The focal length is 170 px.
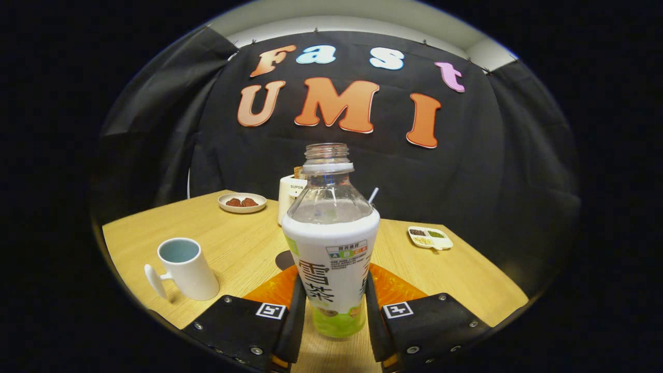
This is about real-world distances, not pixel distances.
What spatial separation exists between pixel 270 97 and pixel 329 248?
2.853 ft

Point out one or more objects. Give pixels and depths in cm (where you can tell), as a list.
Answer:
- tea bottle (332,258): 8.3 cm
- white mug (184,269)
- divided dish (430,237): 45.4 cm
- wooden table (456,269): 29.2 cm

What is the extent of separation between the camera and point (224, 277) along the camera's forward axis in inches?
8.04

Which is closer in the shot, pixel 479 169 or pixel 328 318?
pixel 328 318

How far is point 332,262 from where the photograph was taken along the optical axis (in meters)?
0.084

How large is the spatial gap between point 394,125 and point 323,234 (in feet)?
2.216

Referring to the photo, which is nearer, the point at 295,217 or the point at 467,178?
the point at 295,217

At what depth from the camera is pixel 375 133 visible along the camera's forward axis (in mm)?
626

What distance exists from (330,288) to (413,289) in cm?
5.6

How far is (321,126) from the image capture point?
649 mm

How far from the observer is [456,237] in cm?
48.8

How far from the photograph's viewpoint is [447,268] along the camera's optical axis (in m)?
0.303

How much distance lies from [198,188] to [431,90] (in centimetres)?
146.2

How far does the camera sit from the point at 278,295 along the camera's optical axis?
87mm

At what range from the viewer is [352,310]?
0.355ft

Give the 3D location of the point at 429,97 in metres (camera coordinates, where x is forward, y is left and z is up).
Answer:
(0.564, -0.420, 0.496)

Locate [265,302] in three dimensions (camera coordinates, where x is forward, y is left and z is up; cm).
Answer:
(7.7, 4.3, -7.7)

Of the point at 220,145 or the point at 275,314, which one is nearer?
the point at 275,314
